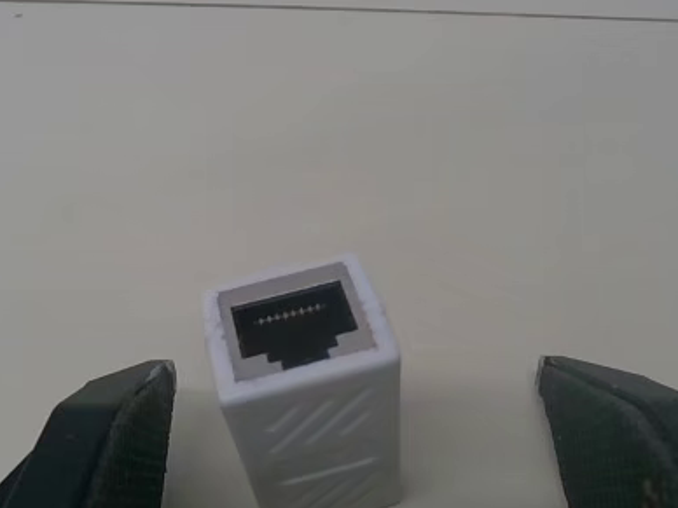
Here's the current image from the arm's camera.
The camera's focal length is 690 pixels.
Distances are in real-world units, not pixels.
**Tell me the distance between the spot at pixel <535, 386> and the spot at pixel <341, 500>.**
0.037 m

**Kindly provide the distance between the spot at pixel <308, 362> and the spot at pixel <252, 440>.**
0.013 m

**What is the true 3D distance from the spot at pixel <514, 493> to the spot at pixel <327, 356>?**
0.040 m

